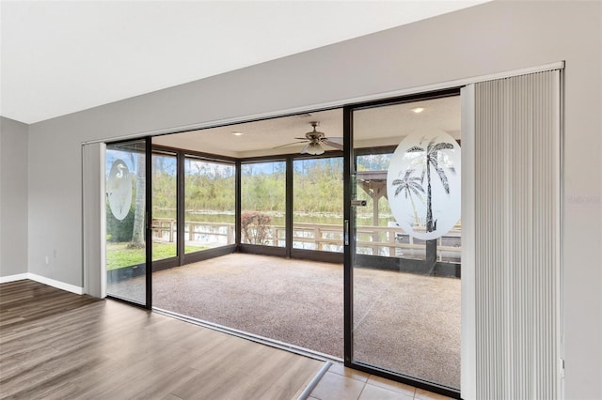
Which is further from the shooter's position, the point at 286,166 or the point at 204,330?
the point at 286,166

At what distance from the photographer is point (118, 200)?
13.0 ft

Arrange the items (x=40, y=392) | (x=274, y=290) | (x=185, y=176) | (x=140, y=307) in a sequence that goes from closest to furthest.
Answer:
(x=40, y=392), (x=140, y=307), (x=274, y=290), (x=185, y=176)

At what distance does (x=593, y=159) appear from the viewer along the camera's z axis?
1605 millimetres

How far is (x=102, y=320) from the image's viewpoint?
10.8 feet

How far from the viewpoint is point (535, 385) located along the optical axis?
5.77 ft

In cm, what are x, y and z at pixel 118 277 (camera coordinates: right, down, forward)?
(-246, 104, 398)

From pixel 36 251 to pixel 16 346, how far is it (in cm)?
283

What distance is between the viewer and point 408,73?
2078 mm

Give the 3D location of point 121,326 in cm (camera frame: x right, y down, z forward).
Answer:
(-191, 135, 317)

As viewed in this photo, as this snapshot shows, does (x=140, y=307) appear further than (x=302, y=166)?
No

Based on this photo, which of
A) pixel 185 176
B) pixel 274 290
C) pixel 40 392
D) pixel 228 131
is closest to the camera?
pixel 40 392

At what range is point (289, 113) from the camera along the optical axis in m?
2.60

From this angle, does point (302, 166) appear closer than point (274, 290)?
No

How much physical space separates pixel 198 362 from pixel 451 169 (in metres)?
2.52

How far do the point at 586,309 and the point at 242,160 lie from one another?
700 cm

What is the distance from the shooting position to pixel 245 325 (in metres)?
3.26

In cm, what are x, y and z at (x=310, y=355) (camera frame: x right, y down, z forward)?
(9, 137, 261)

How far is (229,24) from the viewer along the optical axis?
2316 mm

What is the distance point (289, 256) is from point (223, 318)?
12.0ft

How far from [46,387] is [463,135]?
3.43 m

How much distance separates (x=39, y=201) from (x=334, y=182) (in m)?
5.31

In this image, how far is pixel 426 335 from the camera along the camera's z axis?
2.41 m
